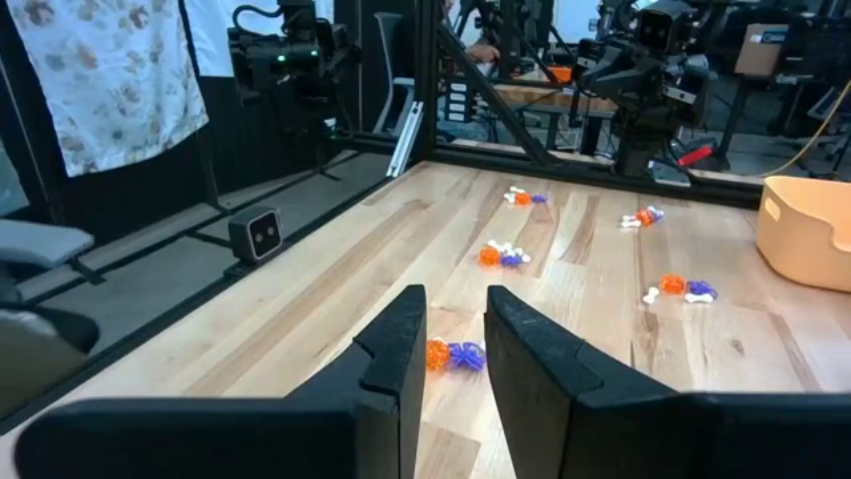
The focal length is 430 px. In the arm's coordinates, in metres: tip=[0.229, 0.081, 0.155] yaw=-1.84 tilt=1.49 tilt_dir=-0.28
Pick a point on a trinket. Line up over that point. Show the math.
Trinket: pixel (454, 355)
Where the gripper would land: below the picture
Gap right in the picture ≈ 0.018 m
Gap up in the picture ≈ 0.175 m
Picture right, in the arm's axes = (cos(yaw), sin(yaw)) = (cos(-1.84), sin(-1.84)) = (-0.266, -0.964)
Picture up, in the arm's axes = (-sin(yaw), cos(yaw)) = (0.964, -0.266)
Move = gap right × picture right + gap up × picture up = 0.018 × (-0.266, -0.964) + 0.175 × (0.964, -0.266) = (0.164, -0.064) m
Target = tip + move = (0.229, 0.081) + (0.164, -0.064) = (0.393, 0.017) m
Length of the move = √(0.164² + (-0.064)²) = 0.176 m
Lined up already (within 0.02 m)? 0.176 ≥ 0.02, so no
